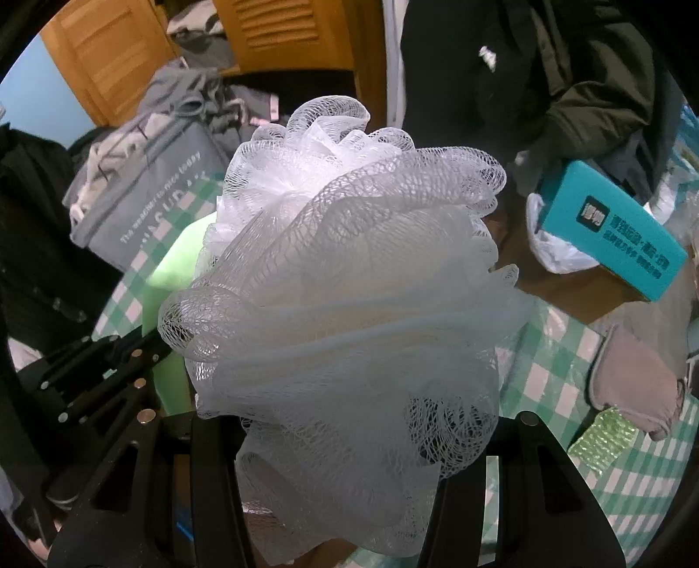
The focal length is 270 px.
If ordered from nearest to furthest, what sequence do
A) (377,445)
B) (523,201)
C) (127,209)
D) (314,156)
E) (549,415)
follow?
(377,445)
(314,156)
(549,415)
(127,209)
(523,201)

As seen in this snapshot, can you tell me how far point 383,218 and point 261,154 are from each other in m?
0.063

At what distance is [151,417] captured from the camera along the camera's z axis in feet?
0.219

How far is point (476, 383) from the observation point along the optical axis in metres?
0.065

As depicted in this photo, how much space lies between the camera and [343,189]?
0.271 feet

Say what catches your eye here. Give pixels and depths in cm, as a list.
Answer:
- white loofah (345, 280): 7.5 cm

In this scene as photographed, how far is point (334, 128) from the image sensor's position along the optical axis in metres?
0.102

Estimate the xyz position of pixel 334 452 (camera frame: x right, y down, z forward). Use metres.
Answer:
(-0.001, 0.050, 0.068)

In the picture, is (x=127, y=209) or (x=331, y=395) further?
(x=127, y=209)

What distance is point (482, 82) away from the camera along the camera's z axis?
0.298 m

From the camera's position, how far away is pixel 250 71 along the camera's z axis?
566mm

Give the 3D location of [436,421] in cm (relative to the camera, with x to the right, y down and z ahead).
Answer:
(2.7, 3.9, 6.5)

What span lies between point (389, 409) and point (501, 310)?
0.146 feet

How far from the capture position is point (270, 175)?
3.88 inches

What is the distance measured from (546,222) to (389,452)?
0.439 metres

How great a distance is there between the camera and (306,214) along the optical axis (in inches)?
3.23

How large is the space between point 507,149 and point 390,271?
0.456 metres

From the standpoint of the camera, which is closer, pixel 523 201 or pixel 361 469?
pixel 361 469
